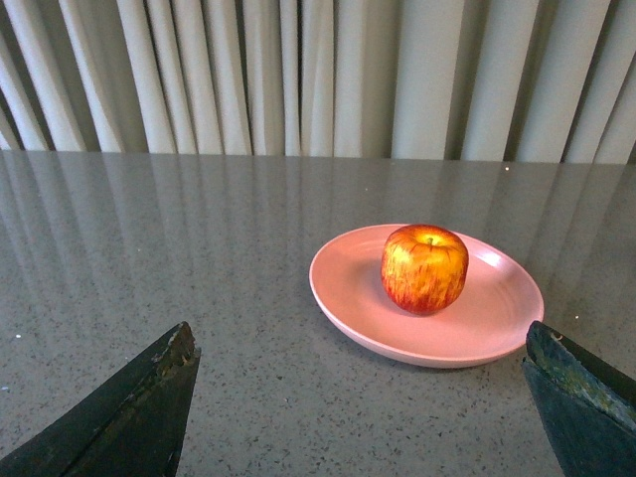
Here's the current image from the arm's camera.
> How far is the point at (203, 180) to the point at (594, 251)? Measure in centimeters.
53.6 centimeters
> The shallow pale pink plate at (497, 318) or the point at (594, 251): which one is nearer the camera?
the shallow pale pink plate at (497, 318)
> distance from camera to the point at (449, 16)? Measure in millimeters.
600 millimeters
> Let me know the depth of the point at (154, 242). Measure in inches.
17.6 inches
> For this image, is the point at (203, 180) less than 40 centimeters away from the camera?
no
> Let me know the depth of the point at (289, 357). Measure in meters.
0.295 meters
